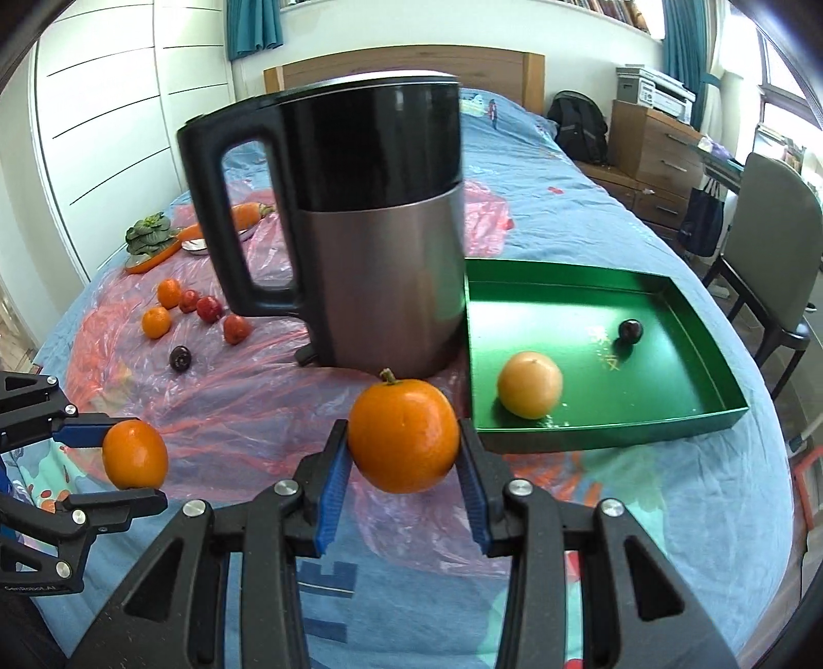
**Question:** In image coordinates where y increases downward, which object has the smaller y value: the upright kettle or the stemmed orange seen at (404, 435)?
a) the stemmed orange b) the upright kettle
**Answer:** b)

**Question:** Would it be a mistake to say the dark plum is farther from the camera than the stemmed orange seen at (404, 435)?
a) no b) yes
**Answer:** a)

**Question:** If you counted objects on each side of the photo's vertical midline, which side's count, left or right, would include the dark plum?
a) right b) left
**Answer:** a)

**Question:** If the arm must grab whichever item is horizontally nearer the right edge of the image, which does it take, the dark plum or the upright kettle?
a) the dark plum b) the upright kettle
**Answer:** a)

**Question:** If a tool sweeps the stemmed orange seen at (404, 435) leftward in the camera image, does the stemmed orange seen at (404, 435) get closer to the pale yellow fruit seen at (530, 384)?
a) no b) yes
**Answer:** a)

